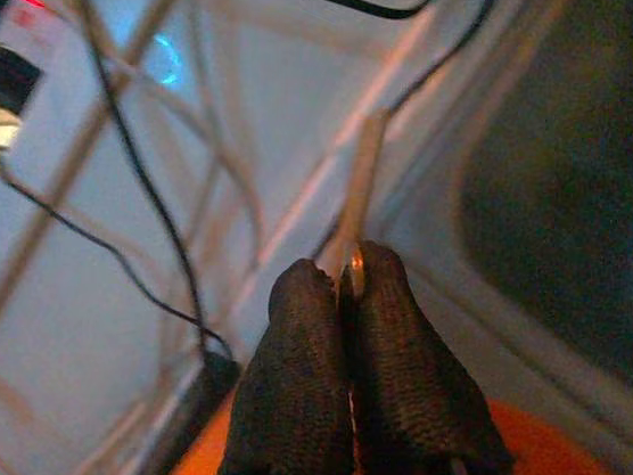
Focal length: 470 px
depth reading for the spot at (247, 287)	15.0 inches
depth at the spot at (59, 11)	11.4 inches
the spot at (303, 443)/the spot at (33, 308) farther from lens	The spot at (33, 308)
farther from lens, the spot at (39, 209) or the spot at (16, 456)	The spot at (16, 456)
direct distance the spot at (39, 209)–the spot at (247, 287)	6.5 inches
